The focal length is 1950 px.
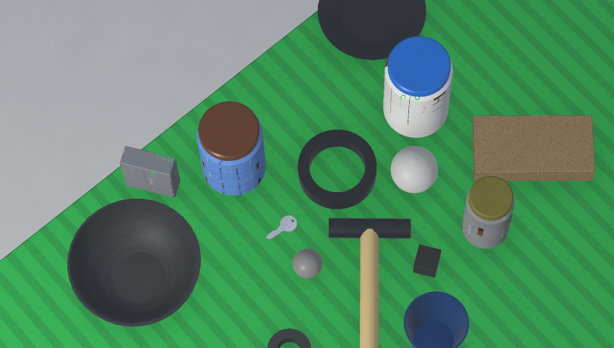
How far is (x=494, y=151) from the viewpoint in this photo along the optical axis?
262.6cm

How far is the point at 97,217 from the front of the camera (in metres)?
2.576

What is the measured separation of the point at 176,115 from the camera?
3.411m

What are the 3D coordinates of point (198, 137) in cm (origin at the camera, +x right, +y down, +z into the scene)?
(-14.3, -4.8, 255.1)

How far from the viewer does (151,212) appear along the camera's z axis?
259.3cm

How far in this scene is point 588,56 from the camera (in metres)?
2.714

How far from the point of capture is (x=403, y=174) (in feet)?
8.516

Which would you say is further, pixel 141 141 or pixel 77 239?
pixel 141 141

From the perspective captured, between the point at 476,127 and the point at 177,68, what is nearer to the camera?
the point at 476,127

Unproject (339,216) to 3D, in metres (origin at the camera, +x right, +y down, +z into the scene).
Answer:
(0.045, 0.057, 2.634)

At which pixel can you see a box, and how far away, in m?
(150, 171), 2.576 m

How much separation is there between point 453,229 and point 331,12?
1.177 ft

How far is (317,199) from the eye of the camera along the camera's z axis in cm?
262.2

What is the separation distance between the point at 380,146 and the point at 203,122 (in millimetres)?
271

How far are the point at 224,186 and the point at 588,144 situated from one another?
1.622 ft

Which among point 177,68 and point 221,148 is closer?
point 221,148

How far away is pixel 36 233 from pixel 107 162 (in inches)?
29.73

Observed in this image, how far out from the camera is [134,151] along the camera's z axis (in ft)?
8.471
